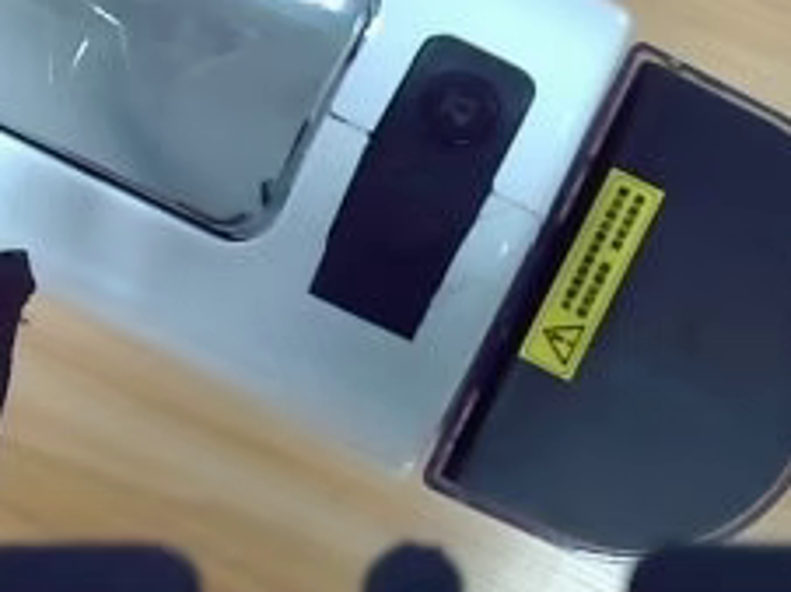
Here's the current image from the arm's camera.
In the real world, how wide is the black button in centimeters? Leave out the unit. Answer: 2.0
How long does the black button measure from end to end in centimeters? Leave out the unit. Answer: 4.8
